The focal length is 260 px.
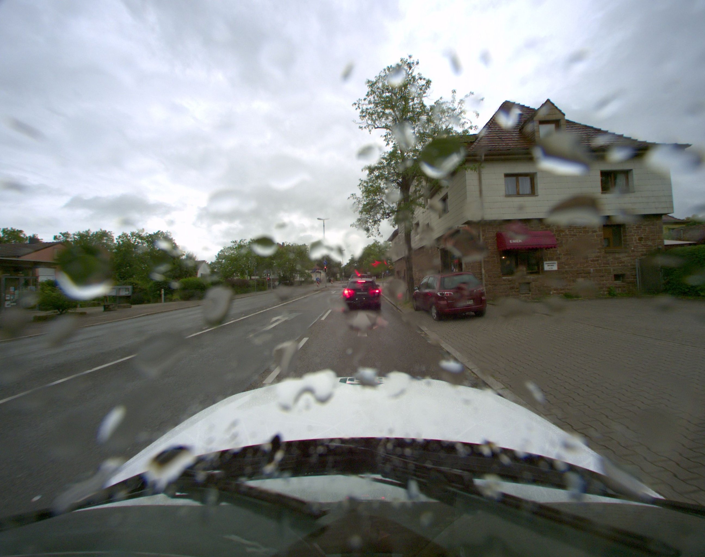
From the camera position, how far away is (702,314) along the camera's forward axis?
6.80m

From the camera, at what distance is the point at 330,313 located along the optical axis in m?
11.6

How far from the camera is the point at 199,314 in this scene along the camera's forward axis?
12881 millimetres

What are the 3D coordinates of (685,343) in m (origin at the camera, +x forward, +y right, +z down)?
(4.59, 5.70, 1.14)

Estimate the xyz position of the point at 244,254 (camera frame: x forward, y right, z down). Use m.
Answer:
(58.58, -24.98, -5.02)

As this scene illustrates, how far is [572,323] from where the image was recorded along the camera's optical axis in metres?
6.58

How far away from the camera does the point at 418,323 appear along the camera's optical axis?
829 cm

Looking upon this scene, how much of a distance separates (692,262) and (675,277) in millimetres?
770

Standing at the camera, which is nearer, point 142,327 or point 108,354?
point 108,354

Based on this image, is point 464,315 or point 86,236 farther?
point 86,236

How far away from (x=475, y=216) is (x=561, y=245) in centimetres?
448

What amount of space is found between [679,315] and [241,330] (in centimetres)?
1191

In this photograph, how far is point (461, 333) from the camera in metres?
7.75

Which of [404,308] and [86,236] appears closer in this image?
[404,308]

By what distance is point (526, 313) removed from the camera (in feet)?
26.8

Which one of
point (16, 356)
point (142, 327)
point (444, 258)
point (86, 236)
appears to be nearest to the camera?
point (16, 356)

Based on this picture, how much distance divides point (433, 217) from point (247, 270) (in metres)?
41.6

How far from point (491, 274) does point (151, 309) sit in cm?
1988

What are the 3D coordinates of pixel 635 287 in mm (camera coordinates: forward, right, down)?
(12439, 13129, 497)

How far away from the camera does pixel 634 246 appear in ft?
41.6

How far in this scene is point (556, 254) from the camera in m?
12.6

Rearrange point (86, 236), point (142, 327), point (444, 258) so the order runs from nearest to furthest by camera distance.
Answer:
point (142, 327) → point (444, 258) → point (86, 236)

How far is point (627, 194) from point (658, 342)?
1175cm
